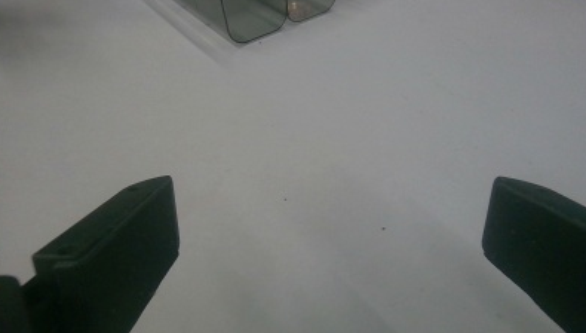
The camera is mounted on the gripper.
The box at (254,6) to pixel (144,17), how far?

Approximately 14.4 cm.

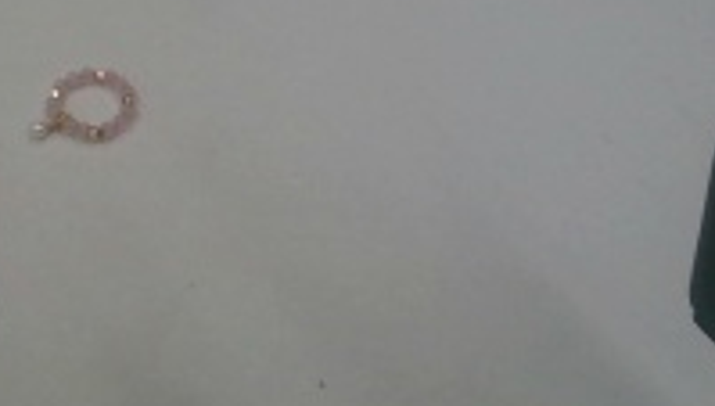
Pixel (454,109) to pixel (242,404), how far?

Approximately 11.2 cm.

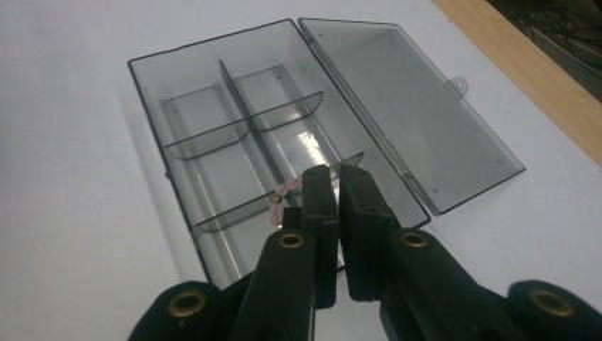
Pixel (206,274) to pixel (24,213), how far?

Approximately 12.6 cm.

